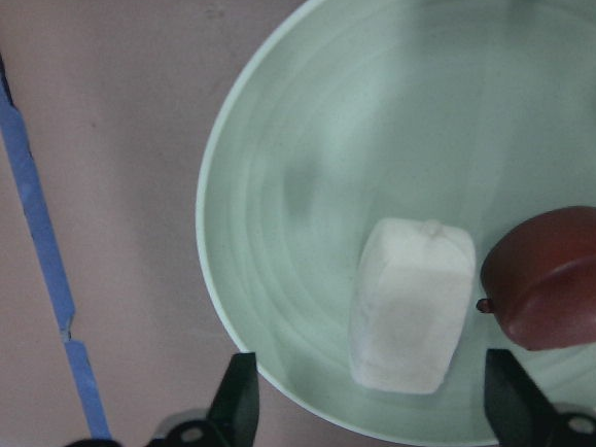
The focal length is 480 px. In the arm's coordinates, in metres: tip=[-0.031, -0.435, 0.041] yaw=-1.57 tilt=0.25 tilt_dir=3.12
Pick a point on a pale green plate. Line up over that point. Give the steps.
Pale green plate: pixel (475, 92)
Where the gripper would land: (368, 361)
Error right in the image ≈ 0.041 m
Error up in the image ≈ 0.086 m
Image right, in the arm's axes = (cos(yaw), sin(yaw)) = (cos(-1.57), sin(-1.57)) = (0.001, -1.000)
Image up, in the arm's axes = (-sin(yaw), cos(yaw)) = (1.000, 0.001)
Move = error right * image right + error up * image up = 0.041 * (0.001, -1.000) + 0.086 * (1.000, 0.001) = (0.086, -0.041) m
Goal = tip + move = (-0.031, -0.435) + (0.086, -0.041) = (0.055, -0.476) m
Distance to move = sqrt(0.086^2 + (-0.041)^2) = 0.095 m
Lined up already (within 0.02 m)? 0.095 >= 0.02, so no
